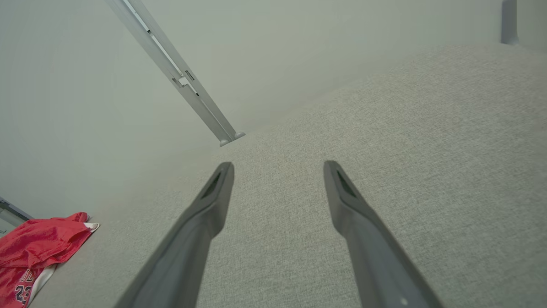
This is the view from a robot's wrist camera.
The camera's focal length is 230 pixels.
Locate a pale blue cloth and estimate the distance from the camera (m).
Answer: I can't answer that: there isn't a pale blue cloth in the photo.
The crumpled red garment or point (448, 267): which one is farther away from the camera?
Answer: The crumpled red garment sits farther back.
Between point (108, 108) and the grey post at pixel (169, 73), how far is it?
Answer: I'd say 0.256 metres.
